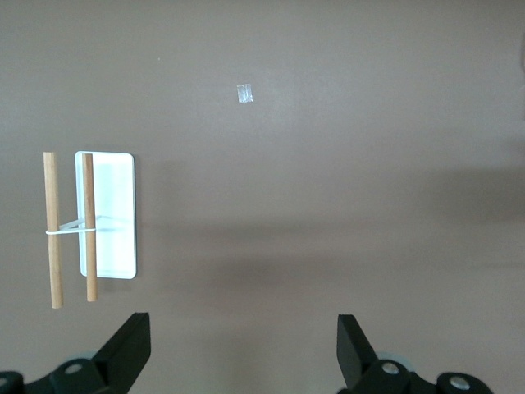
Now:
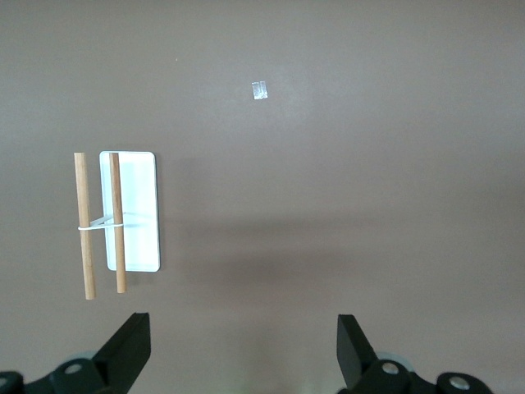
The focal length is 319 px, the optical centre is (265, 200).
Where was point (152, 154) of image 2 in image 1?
[131, 156]
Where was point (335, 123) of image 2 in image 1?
[322, 130]
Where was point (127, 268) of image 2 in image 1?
[100, 275]
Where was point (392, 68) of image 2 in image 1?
[381, 76]
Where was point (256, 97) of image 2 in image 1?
[241, 100]
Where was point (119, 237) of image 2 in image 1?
[90, 242]
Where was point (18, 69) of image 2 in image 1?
out of view
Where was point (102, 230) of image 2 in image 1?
[75, 234]
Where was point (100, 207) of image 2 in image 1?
[74, 210]
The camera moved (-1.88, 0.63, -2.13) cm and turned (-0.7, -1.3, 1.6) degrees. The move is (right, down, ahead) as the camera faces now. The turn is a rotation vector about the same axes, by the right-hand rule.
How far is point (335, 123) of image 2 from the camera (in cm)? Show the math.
In image 1: (322, 130)
Lens distortion: small
Corrected for the turn = (322, 130) rotated by (0.7, 1.3, -1.6) degrees = (328, 124)
Disparity in x = 328 - 335 = -7 px, too small to triangulate
Depth ≈ 58.0 cm
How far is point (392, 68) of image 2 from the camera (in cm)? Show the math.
In image 1: (381, 76)
Lens distortion: small
Corrected for the turn = (381, 76) rotated by (0.7, 1.3, -1.6) degrees = (386, 67)
Disparity in x = 386 - 392 = -6 px, too small to triangulate
Depth ≈ 56.1 cm
